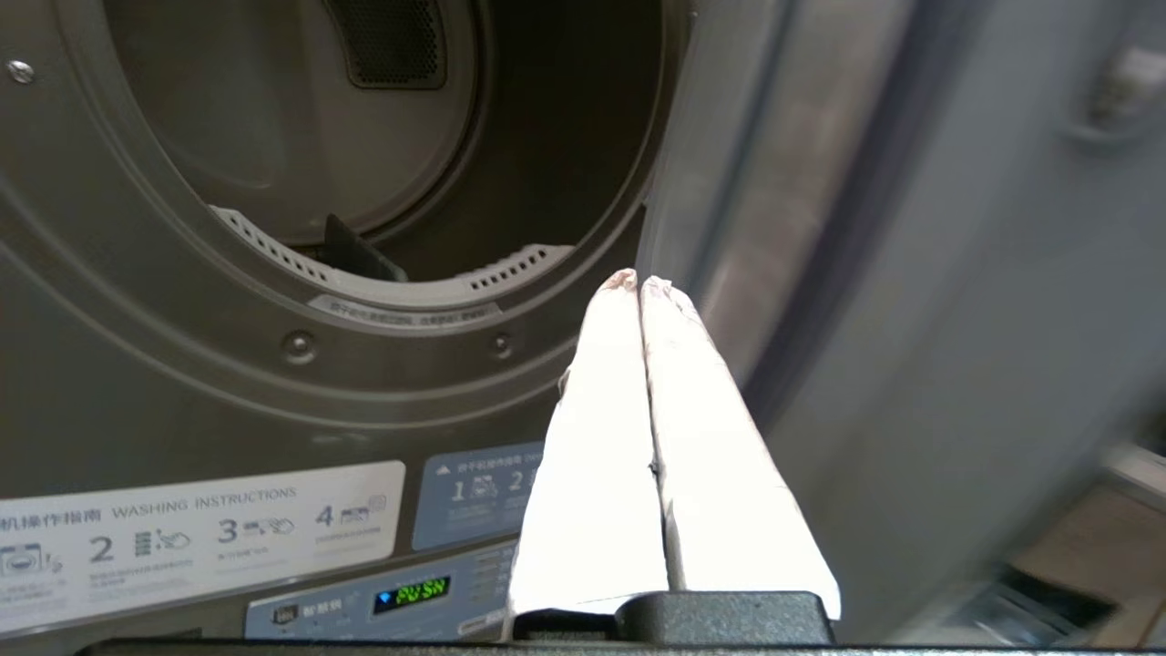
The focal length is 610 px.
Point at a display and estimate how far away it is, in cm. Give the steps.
Pixel: (390, 599)
Edge pixels: (374, 604), (449, 583)
Span in pixels = √((449 − 374)² + (604 − 583)²) = 78 px
Actual span ≈ 6.7 cm
Depth = focal length × actual span ÷ span in pixels = 610 × 6.7 ÷ 78 = 52.4 cm
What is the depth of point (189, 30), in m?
0.816
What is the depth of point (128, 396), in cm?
35.5
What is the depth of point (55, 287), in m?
0.320
